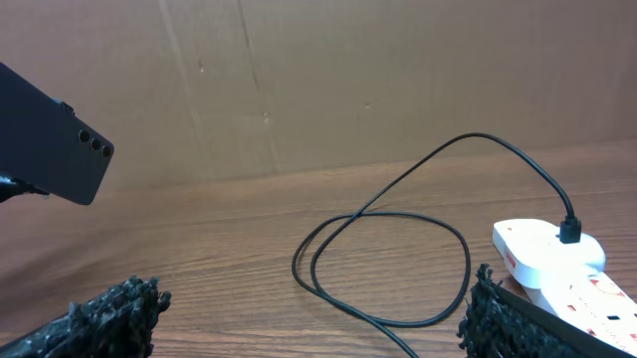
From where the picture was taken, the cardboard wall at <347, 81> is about 57 cm away.
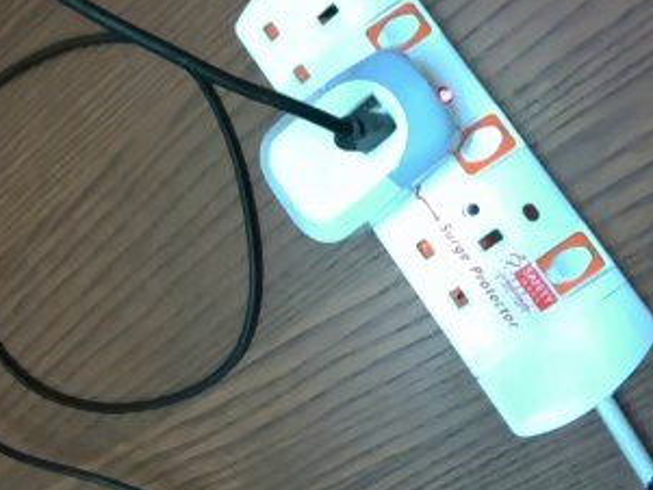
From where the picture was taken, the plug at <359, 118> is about 24 cm away.
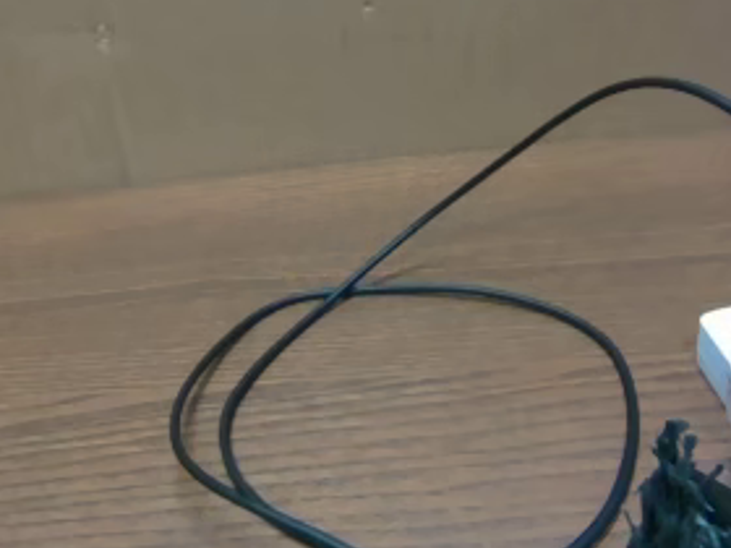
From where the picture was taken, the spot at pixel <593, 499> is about 34 cm away.
